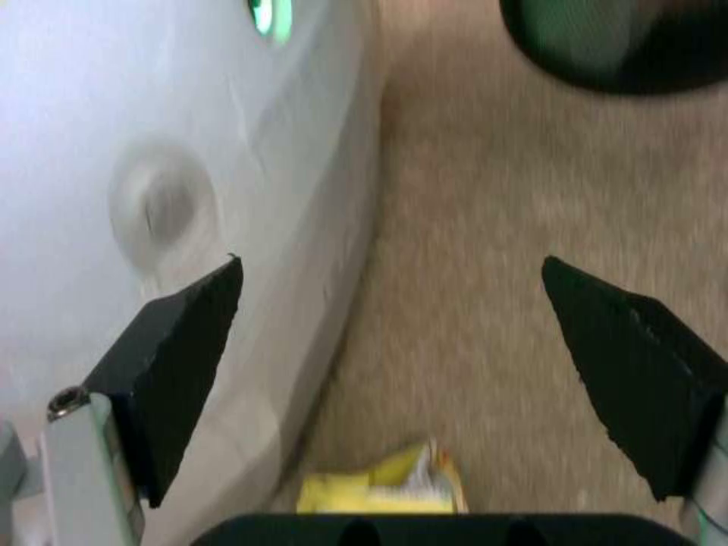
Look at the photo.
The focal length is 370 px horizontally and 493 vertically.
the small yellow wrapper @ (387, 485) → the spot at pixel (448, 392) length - 7.1 cm
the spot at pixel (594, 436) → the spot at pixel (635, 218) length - 15.2 cm
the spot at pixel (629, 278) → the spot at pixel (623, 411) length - 23.8 cm
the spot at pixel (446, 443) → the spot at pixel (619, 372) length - 18.1 cm
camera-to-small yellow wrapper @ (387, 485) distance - 23.2 cm
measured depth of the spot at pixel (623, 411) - 8.9 cm
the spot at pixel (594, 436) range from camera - 23.6 cm
